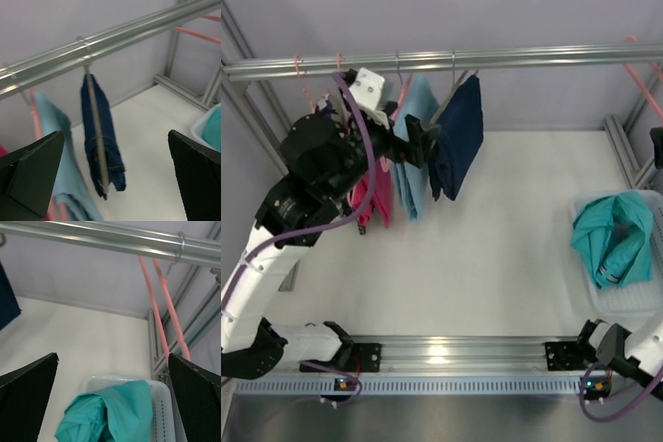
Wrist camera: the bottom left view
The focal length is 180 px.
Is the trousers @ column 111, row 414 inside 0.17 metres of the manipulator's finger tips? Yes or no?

No.

